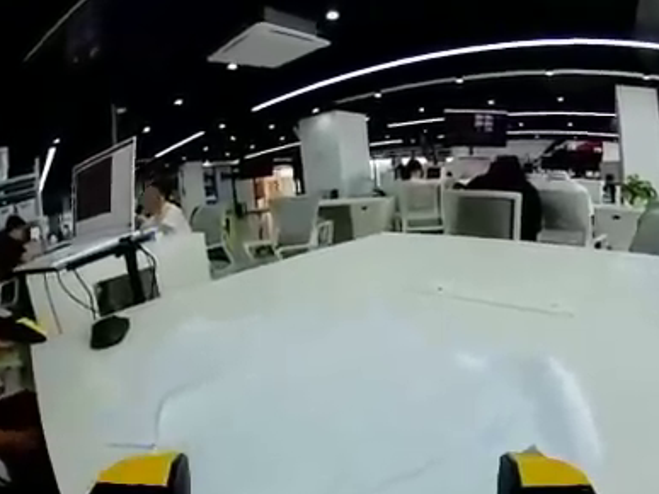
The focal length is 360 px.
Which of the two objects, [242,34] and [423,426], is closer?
[423,426]

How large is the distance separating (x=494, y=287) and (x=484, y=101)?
610.0 centimetres

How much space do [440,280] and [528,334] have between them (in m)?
0.28

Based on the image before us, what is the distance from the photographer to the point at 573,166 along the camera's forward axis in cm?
500.8

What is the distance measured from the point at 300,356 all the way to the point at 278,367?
33mm

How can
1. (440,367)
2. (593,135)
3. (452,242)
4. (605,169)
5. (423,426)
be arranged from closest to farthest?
(423,426)
(440,367)
(452,242)
(605,169)
(593,135)

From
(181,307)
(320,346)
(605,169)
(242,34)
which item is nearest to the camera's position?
(320,346)

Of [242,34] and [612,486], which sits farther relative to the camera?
[242,34]

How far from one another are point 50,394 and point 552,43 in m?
4.60

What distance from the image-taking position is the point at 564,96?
4946 mm

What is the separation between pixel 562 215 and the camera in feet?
6.58

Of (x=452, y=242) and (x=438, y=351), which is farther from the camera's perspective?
(x=452, y=242)

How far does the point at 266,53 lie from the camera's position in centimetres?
332.9

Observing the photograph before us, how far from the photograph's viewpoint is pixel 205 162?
5.53m

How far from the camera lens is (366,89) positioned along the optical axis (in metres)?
5.43

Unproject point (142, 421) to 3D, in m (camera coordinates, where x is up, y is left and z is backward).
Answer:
(-0.160, 0.183, -0.280)

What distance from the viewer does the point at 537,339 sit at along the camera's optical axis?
0.37 m

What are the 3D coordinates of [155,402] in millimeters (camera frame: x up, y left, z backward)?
(-155, 183, -314)

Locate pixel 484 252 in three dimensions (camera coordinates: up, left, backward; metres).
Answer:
(-0.007, -0.392, -0.852)

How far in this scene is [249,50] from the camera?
125.70 inches

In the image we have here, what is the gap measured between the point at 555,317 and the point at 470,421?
0.893 feet

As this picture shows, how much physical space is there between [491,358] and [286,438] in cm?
23.0

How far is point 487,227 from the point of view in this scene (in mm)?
1771
